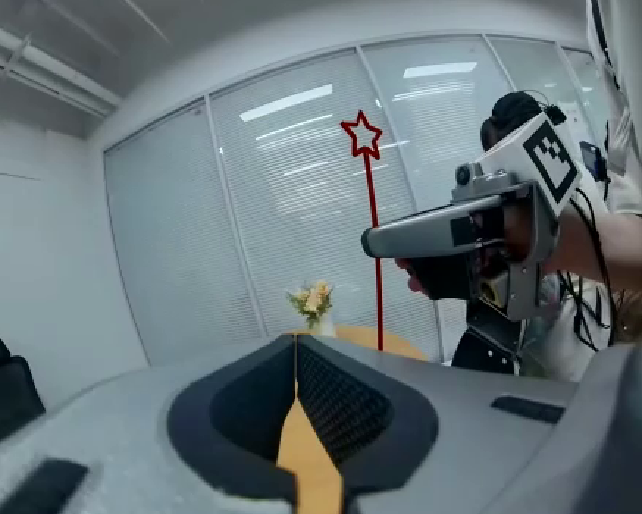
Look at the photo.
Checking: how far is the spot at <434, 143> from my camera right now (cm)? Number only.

124.1

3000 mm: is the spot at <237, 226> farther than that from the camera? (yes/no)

No

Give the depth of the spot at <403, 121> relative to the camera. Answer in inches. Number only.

48.4

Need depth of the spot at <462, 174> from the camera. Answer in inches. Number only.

7.9

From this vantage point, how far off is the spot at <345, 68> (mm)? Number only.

1189

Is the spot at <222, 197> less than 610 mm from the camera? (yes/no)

No

